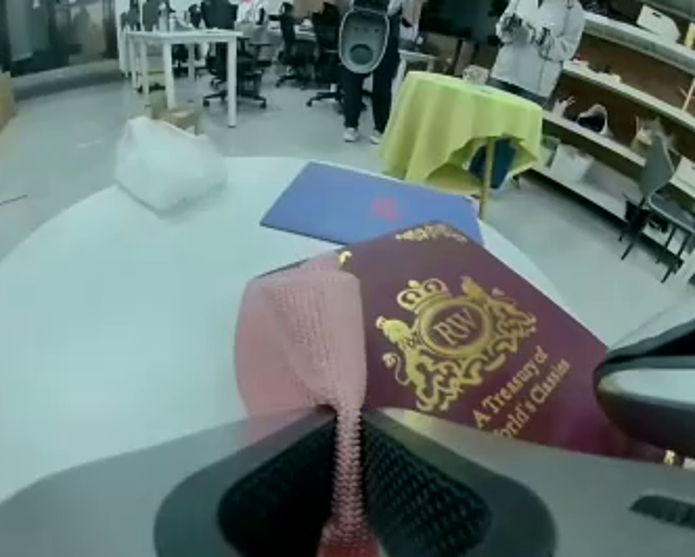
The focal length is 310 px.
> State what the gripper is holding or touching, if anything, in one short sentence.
The gripper is holding a piece of pink textured fabric between its jaws.
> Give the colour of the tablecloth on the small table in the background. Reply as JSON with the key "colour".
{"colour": "yellow-green"}
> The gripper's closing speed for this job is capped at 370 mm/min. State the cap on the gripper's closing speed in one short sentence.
The gripper's closing speed is capped at 370 mm/min.
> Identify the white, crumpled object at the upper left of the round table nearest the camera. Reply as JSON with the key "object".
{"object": "plastic bag"}
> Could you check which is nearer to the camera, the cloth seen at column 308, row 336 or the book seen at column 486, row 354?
The cloth.
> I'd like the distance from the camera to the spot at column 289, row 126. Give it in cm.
250.2 cm.
